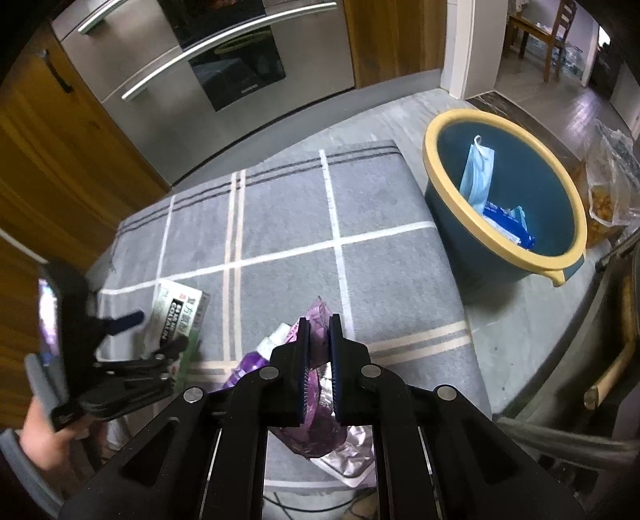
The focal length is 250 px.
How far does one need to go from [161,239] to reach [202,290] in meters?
0.127

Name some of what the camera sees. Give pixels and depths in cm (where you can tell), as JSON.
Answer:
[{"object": "silver blister pack", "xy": [343, 452], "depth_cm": 16.8}, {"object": "pink-purple snack wrapper", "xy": [315, 431]}, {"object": "bamboo handle", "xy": [612, 372]}]

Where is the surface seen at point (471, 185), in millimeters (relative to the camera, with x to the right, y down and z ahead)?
(223, -116, 302)

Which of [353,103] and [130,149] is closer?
[130,149]

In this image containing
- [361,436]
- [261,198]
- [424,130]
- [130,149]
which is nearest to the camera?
[361,436]

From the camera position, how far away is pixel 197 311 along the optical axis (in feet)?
0.801

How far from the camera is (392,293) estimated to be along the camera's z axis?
22.5 cm

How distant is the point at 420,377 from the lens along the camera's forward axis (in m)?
0.190

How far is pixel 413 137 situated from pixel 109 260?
0.792m

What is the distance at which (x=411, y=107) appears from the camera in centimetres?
67.1

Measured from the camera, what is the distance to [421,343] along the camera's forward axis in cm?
20.2

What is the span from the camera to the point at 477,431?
0.043 meters

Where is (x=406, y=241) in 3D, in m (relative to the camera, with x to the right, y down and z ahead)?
(0.089, -0.024, 0.242)

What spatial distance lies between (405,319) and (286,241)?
0.149 meters

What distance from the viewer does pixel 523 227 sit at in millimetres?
279

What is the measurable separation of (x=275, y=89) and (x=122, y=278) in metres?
0.530

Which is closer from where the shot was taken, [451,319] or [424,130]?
[451,319]

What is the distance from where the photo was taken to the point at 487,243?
0.191m
